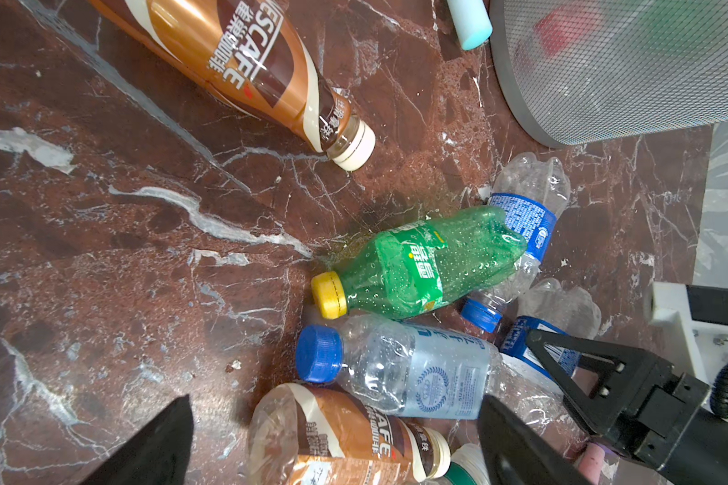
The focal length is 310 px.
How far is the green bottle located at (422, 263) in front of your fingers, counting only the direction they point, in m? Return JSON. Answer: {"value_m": 0.112}
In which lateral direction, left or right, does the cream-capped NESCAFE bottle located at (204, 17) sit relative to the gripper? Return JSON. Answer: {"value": "left"}
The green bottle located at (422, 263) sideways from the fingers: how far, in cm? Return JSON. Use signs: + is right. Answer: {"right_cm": 6.0}
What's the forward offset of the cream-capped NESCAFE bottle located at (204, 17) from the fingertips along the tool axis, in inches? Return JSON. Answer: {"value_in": 4.1}
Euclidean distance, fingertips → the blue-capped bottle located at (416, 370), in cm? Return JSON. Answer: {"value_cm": 12.2}
